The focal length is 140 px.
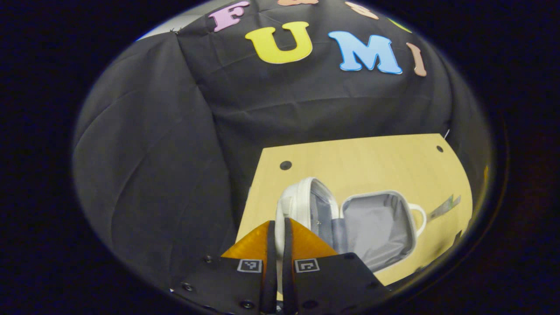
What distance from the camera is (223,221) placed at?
0.992 m

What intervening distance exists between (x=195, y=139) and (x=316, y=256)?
3.359 feet

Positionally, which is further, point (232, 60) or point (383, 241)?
point (232, 60)

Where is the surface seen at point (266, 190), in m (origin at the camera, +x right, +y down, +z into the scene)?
(-0.059, 0.148, 0.611)

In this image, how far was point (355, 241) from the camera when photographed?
1.106 ft

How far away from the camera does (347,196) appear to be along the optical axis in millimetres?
488

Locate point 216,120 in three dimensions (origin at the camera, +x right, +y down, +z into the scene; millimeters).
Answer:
(-541, -393, 1070)

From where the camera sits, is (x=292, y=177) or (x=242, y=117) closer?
(x=292, y=177)

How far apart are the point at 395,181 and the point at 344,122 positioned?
0.575m

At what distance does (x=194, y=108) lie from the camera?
83.0 centimetres

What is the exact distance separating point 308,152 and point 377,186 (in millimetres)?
404

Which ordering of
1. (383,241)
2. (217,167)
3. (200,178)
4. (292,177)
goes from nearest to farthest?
(383,241)
(292,177)
(200,178)
(217,167)

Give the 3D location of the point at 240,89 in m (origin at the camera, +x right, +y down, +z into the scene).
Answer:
(-0.270, -0.562, 0.823)

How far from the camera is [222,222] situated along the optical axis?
96.9cm

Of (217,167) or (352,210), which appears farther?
(217,167)

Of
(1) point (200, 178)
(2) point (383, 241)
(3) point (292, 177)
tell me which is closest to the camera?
(2) point (383, 241)

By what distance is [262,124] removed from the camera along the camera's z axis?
1.026 metres

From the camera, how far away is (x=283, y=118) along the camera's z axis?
94.6 cm

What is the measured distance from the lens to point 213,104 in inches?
37.39

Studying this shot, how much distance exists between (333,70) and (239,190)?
1.375 m

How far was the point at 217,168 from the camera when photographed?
1.047m

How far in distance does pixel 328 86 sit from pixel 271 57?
40.3cm

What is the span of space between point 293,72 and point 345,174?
27.77 inches
